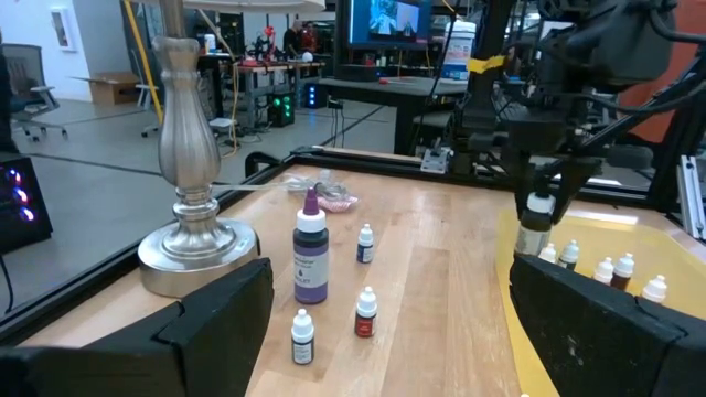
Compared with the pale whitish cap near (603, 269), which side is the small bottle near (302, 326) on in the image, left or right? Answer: Left.
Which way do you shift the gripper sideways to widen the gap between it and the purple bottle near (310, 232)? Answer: Right.
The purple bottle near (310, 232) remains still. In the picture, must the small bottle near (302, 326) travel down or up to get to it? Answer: Up.
